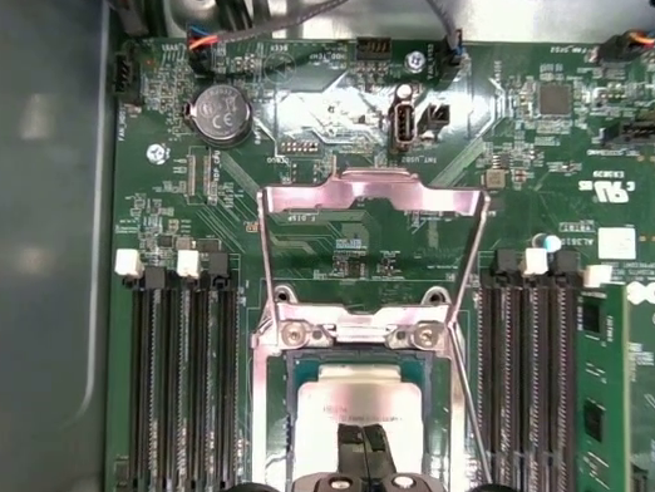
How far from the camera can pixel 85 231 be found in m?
0.169

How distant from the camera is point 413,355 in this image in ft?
0.570

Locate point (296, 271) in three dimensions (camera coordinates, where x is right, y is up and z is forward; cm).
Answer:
(-1.1, -0.9, 18.0)

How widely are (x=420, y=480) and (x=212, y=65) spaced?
6.03 inches

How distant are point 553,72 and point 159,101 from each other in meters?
0.147

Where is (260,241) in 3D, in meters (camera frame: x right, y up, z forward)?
(-0.024, 0.002, 0.181)

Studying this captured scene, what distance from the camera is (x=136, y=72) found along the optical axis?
0.597 ft

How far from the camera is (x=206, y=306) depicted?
0.176 m

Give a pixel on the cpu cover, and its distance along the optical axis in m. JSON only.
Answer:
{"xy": [369, 188], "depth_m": 0.124}

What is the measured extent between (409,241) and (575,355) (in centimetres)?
7.0

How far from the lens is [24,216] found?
0.136 meters

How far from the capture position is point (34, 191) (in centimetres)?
14.0

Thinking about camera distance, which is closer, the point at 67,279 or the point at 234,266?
the point at 67,279

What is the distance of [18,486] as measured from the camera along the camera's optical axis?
0.136 m

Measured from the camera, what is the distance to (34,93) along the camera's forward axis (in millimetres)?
138

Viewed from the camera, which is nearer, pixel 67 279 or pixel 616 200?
pixel 67 279

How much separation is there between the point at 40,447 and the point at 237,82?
13.5 centimetres
